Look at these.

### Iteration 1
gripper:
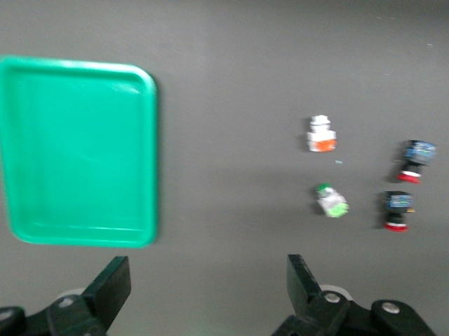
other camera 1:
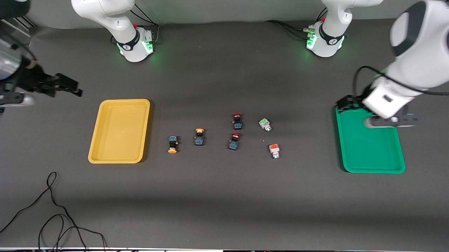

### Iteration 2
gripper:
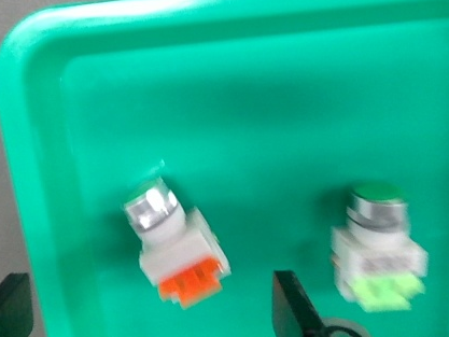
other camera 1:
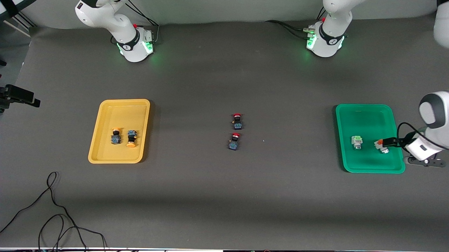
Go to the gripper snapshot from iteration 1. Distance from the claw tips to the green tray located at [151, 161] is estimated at 34.8 centimetres.
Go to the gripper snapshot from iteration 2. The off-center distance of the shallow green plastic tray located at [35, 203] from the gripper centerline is 6.2 centimetres to the left.
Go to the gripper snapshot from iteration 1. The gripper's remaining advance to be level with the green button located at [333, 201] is 34.4 centimetres.
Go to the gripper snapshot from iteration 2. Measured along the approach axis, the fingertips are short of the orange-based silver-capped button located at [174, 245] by 4.9 centimetres.
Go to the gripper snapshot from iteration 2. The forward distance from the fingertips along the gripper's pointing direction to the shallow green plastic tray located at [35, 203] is 4.7 centimetres.
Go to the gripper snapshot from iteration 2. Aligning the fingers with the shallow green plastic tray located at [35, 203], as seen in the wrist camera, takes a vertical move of 2.8 centimetres up.
